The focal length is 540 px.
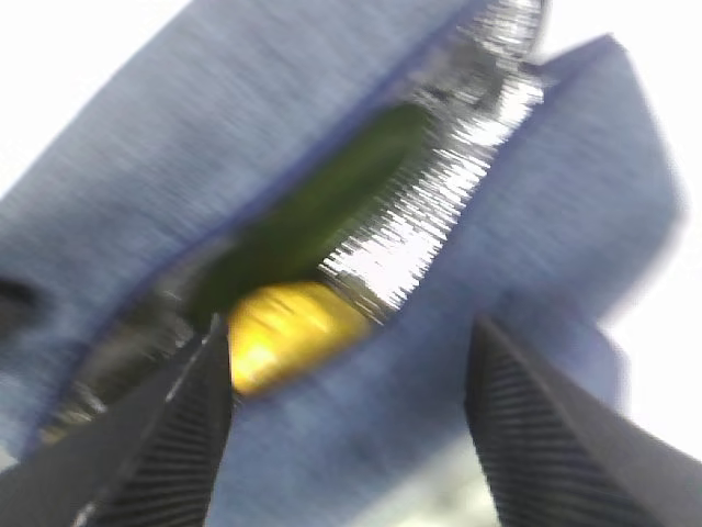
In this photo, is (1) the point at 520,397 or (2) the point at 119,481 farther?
(1) the point at 520,397

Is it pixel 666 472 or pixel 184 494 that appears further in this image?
pixel 184 494

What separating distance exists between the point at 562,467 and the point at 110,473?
59mm

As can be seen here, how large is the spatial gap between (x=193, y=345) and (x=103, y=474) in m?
0.039

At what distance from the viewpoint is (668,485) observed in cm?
6.4

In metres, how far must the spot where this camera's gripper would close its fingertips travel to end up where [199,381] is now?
0.036

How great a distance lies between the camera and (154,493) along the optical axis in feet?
0.252

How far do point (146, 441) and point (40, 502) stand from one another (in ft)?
0.053

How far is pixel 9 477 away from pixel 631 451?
0.079 m

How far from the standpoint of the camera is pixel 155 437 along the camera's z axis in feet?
0.254

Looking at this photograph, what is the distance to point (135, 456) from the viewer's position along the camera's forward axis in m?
0.071

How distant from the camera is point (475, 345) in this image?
0.115 meters

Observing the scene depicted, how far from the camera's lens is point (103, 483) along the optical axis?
0.212ft

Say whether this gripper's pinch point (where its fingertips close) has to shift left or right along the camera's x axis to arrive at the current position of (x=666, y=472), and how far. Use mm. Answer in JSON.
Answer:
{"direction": "right", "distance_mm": 40}

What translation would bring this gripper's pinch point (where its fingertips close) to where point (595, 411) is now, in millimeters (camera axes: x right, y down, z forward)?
(38, 0, -38)

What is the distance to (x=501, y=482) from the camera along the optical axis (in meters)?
0.100

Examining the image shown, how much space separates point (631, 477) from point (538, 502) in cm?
2.2

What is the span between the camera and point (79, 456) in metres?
0.071

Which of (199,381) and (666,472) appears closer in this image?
(666,472)

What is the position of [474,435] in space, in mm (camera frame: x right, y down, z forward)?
(26, 41, 115)

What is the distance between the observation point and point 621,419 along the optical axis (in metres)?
0.081

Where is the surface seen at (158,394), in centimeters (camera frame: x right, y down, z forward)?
(-3.1, 2.4, 8.7)

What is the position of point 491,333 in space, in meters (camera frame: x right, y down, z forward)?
(0.028, 0.018, 0.110)

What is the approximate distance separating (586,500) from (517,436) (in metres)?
0.025
